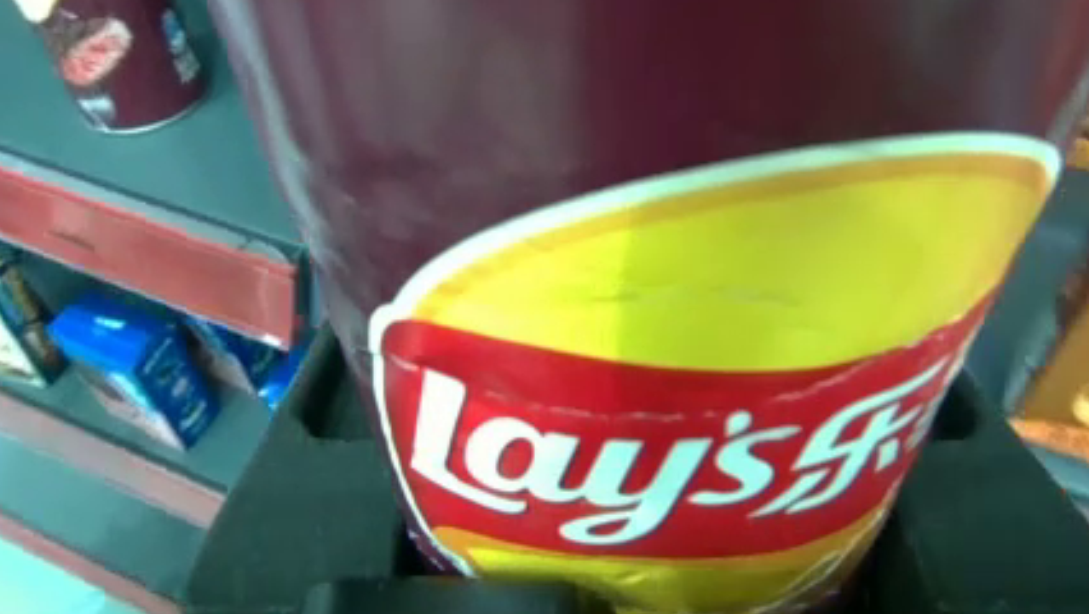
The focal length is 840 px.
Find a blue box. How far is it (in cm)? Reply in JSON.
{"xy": [121, 341], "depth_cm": 66.2}
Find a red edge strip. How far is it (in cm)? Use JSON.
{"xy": [90, 454], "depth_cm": 76.2}
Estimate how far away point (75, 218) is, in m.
0.40
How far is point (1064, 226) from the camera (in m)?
0.34
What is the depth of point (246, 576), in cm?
7.3
